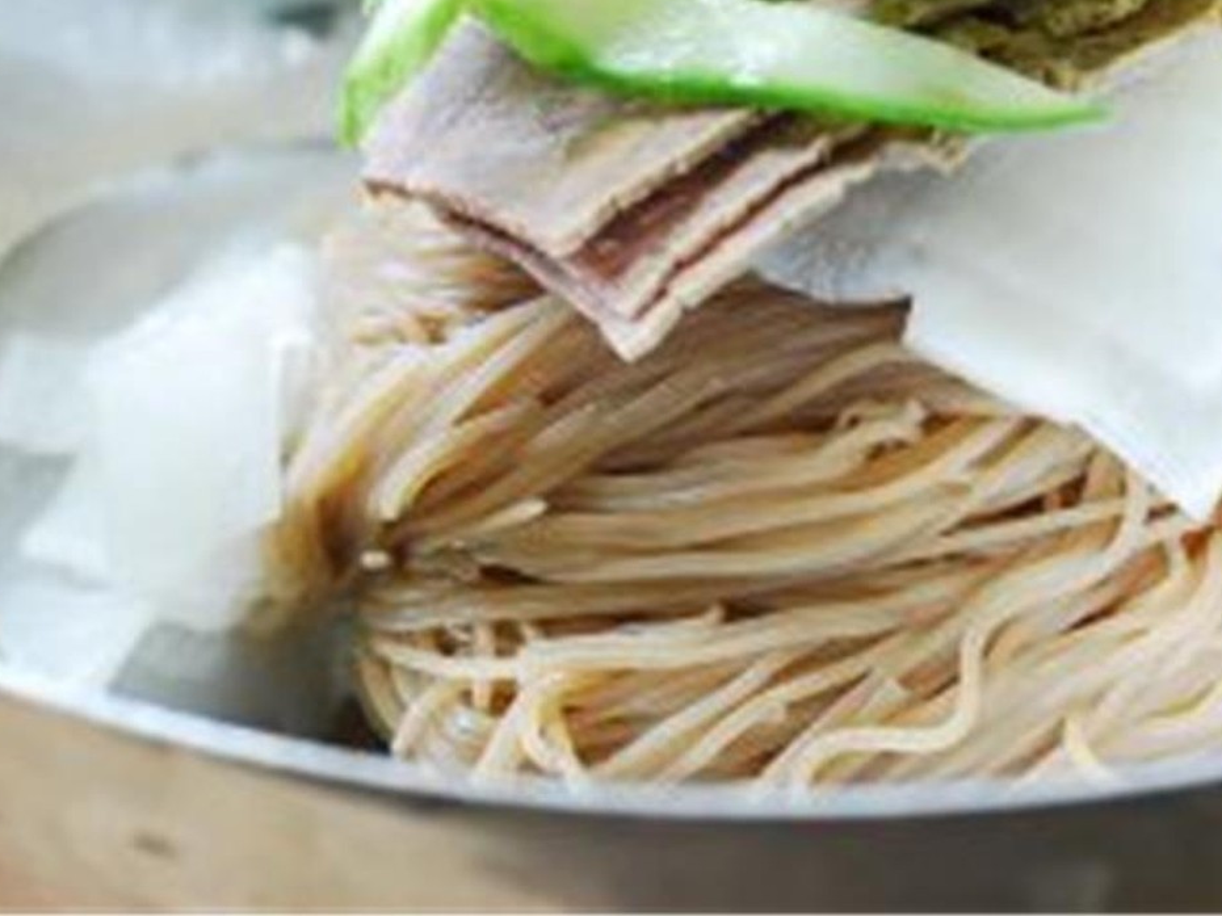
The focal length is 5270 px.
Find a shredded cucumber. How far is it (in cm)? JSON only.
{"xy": [751, 49], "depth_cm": 41.4}
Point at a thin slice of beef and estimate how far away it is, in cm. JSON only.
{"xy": [785, 171], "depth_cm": 41.0}
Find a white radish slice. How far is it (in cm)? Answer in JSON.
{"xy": [1122, 256], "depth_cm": 42.2}
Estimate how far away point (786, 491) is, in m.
0.43
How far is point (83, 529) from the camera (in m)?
0.49
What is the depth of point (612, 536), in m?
0.44
